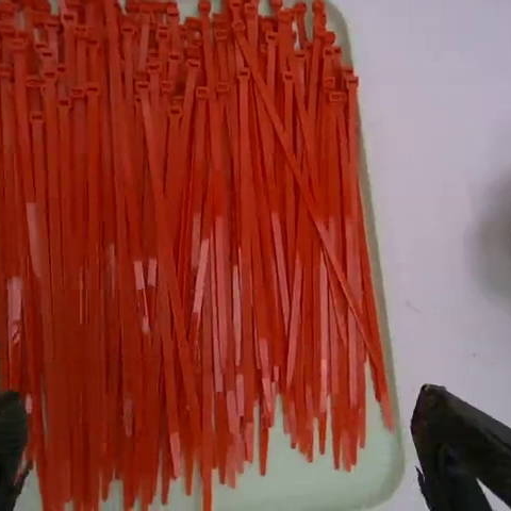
<question>Sideways and up-down adjustment to point the claw at the pale green tray at x=352, y=482 (cm)? Round it. Use signs: + is right and up.</question>
<answer>(9, -19)</answer>
<question>how much further does the gripper need to advance to be level with the pale green tray at x=352, y=482
Give it in cm. Round it.</question>
<answer>12</answer>
